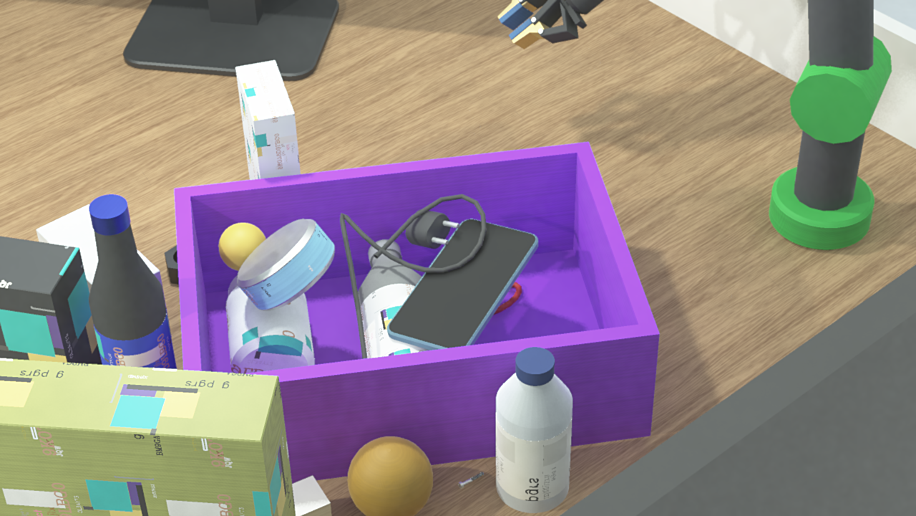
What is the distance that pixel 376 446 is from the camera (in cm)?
131.2

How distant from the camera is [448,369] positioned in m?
1.315

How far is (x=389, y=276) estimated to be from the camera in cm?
145.5

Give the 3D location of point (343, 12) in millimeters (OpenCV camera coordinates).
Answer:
(-132, -284, 1915)

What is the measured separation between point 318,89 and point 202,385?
770mm

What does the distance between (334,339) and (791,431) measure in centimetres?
82.9

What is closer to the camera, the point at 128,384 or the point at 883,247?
the point at 128,384

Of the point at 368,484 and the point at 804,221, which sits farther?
the point at 804,221

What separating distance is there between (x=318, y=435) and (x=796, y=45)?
74.1 cm

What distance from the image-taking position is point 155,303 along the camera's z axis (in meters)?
1.336

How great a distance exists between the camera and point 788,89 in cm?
178.4

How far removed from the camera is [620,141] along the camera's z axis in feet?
5.642

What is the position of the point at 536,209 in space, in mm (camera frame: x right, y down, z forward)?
(73, -45, 1546)

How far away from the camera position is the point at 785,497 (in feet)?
2.433

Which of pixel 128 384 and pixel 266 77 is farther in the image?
pixel 266 77

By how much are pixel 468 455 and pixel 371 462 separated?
113 millimetres

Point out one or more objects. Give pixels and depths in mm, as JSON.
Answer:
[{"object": "bottle", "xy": [533, 435], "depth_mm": 1284}]

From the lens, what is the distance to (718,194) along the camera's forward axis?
1.651 meters
